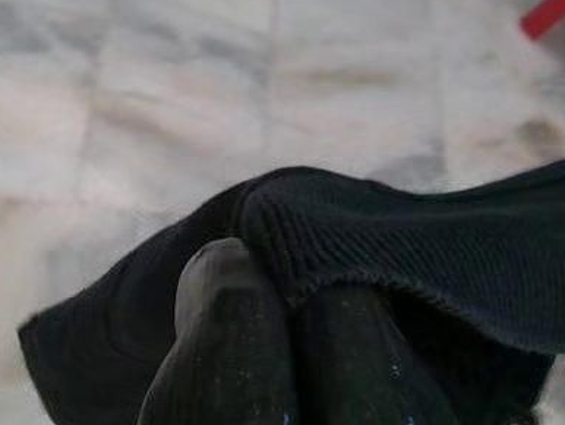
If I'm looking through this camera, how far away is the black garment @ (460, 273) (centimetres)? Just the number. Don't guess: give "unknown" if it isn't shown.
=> 9.1
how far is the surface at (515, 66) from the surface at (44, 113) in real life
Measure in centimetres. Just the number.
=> 89.6
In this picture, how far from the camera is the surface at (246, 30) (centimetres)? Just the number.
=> 104.1
